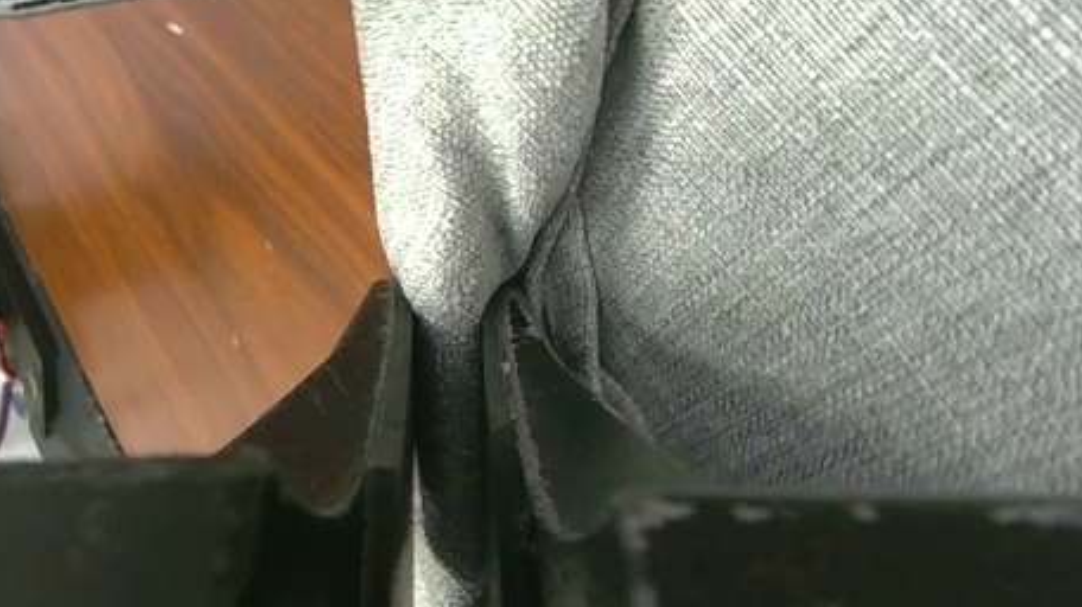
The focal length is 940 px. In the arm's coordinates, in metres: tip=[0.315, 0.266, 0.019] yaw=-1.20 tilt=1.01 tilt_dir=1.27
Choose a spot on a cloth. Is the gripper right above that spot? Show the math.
Cloth: pixel (819, 112)
Spot straight below the gripper: (510, 281)
Error right in the picture ≈ 0.053 m
Error up in the picture ≈ 0.040 m
Picture right, in the arm's axes = (cos(yaw), sin(yaw)) = (cos(-1.20), sin(-1.20)) = (0.362, -0.932)
Picture up, in the arm's axes = (-sin(yaw), cos(yaw)) = (0.932, 0.362)
Move = error right × picture right + error up × picture up = 0.053 × (0.362, -0.932) + 0.040 × (0.932, 0.362) = (0.056, -0.035) m
Target = tip + move = (0.315, 0.266) + (0.056, -0.035) = (0.371, 0.231) m
Length of the move = √(0.056² + (-0.035)²) = 0.066 m
Lined up (within 0.02 m)? 0.066 ≥ 0.02, so no
